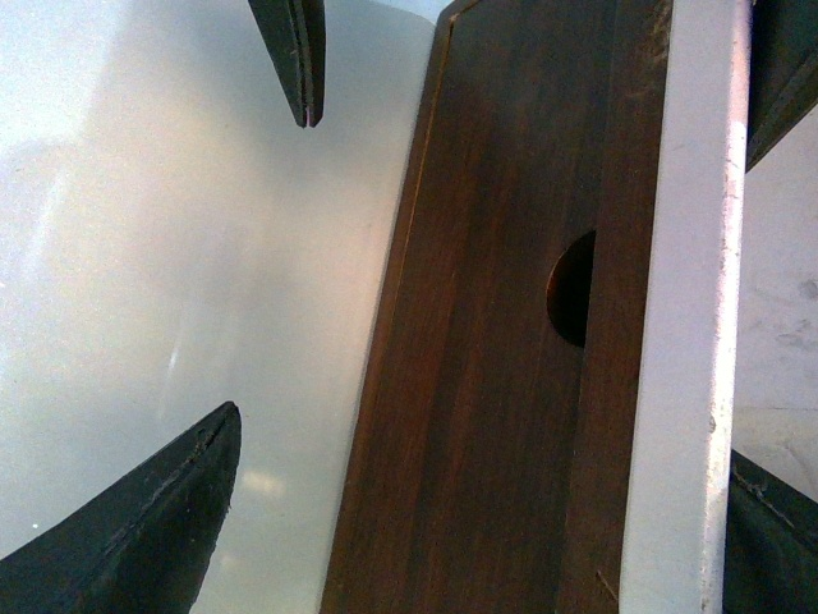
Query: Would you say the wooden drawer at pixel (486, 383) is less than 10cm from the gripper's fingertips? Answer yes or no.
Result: Yes.
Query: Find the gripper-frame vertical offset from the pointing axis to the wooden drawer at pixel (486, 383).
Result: Down by 4.1cm.
